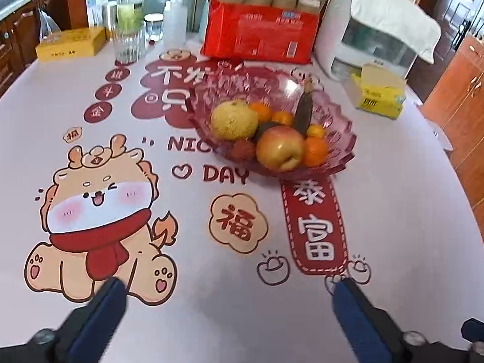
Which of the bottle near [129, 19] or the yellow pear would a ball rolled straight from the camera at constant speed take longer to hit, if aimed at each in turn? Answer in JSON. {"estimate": "the bottle"}
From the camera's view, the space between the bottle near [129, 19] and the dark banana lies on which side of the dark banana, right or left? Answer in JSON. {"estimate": "left"}
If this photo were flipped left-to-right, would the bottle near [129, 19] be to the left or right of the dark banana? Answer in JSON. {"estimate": "right"}
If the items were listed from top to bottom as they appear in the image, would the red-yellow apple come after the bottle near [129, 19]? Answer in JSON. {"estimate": "yes"}
